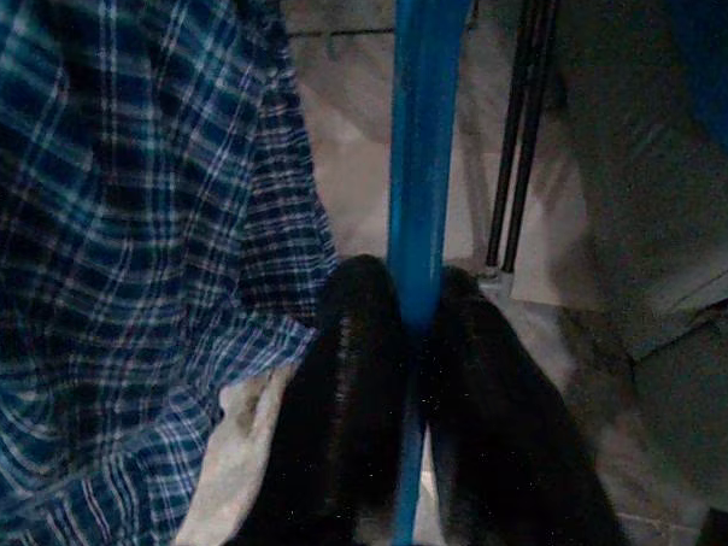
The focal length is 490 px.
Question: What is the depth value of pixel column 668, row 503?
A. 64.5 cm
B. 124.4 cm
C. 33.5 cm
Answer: A

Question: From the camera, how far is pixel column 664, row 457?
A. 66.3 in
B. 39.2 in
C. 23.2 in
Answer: C

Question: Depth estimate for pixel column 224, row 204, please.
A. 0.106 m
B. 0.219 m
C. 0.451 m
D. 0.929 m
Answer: B

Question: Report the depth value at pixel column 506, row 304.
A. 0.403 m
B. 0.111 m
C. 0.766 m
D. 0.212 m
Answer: C

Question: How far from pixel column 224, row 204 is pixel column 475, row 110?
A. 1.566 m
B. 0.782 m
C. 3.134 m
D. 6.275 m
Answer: B

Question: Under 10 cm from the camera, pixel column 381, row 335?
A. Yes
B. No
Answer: A

